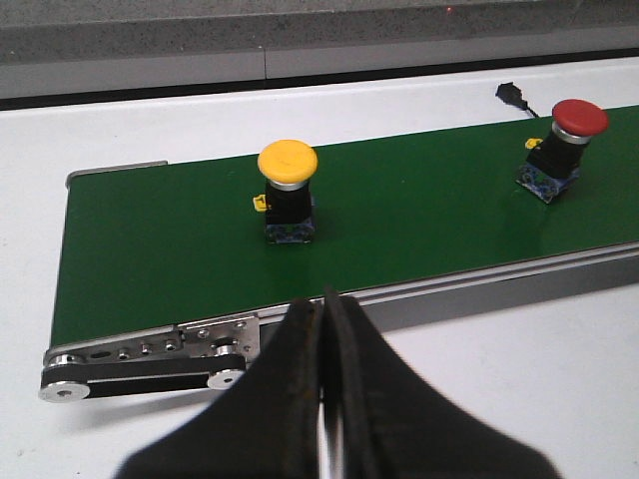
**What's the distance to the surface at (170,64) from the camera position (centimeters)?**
~54.4 centimeters

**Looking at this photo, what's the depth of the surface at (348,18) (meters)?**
~0.538 meters

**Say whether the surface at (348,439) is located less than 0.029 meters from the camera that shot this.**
No

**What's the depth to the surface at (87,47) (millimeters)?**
~508 millimeters

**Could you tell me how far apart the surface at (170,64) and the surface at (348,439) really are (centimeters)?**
~54.2 centimeters

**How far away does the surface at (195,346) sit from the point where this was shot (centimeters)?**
~32.4 centimeters

